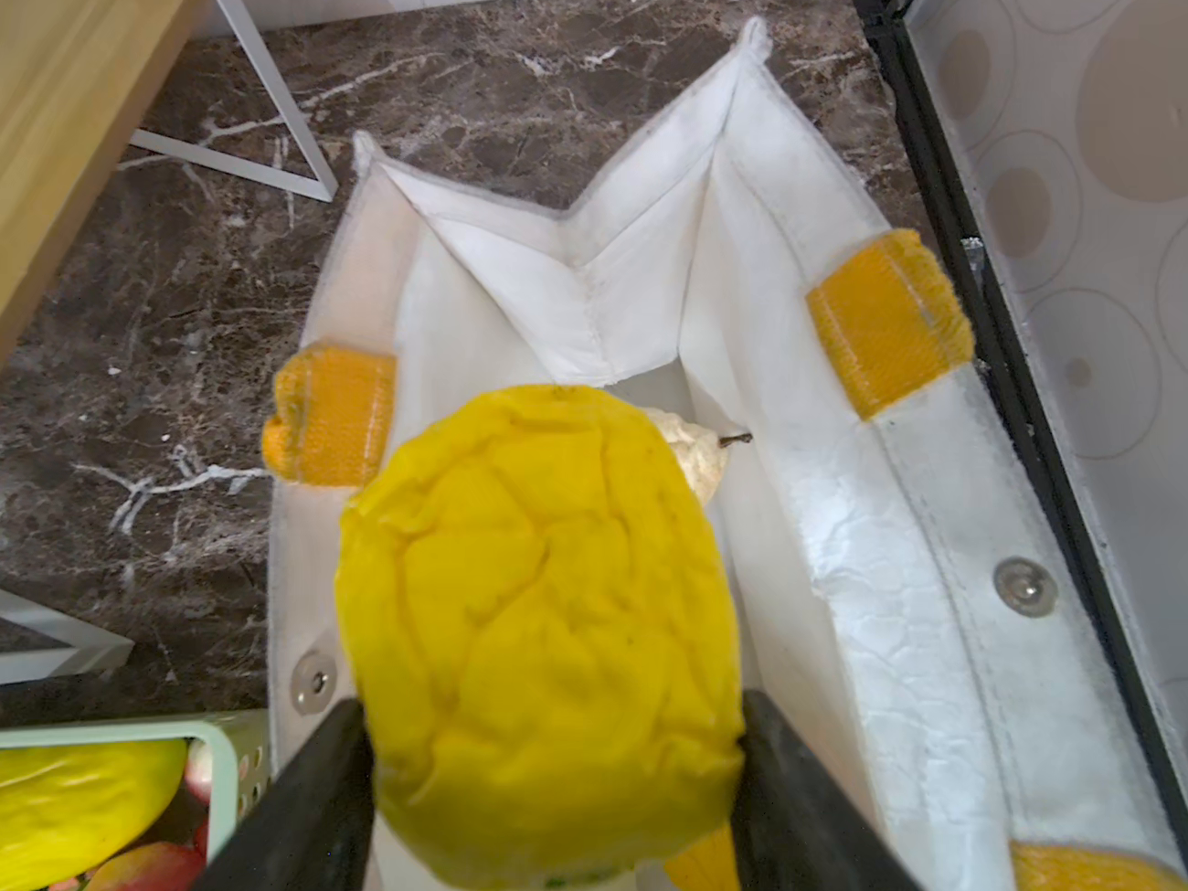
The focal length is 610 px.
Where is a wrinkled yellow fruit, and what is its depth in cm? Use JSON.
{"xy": [495, 506], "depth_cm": 8.3}
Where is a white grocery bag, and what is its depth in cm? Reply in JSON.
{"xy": [952, 705], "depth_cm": 16.2}
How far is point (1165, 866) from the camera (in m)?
0.13
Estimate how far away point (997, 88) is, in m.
0.43
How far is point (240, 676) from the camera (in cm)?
33.5
